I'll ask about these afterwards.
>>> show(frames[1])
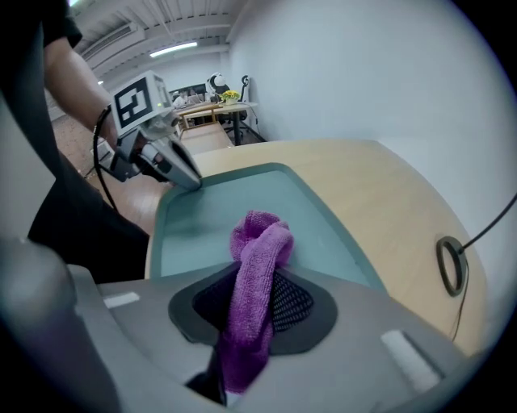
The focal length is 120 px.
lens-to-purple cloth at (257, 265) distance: 9 cm
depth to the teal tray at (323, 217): 17 cm
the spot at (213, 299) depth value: 6 cm
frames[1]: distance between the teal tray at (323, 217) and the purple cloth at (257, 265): 13 cm
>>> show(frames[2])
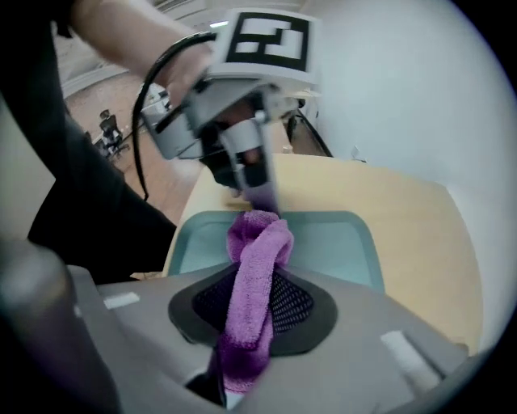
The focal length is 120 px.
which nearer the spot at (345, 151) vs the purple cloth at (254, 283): The purple cloth at (254, 283)
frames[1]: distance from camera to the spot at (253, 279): 8 cm
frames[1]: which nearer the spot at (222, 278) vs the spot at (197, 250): The spot at (222, 278)
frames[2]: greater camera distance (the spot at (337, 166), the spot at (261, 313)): The spot at (337, 166)
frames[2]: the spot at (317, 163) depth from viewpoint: 22 cm
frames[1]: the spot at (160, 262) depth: 12 cm
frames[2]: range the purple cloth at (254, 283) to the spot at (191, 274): 4 cm
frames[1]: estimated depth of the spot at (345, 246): 14 cm
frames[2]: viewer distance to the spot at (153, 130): 8 cm
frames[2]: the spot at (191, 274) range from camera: 7 cm
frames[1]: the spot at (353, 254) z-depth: 13 cm
